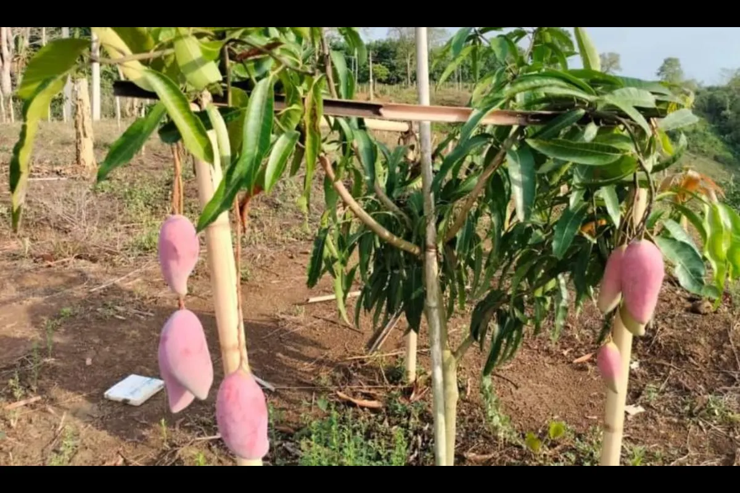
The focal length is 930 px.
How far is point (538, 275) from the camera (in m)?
2.244
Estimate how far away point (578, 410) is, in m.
3.260
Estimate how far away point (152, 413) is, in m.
3.268
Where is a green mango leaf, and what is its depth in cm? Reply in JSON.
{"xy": [26, 143], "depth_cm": 137.2}
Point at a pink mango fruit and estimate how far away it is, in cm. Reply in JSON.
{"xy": [243, 415], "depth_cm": 143.2}
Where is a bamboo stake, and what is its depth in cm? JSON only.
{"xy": [430, 249], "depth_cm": 217.9}
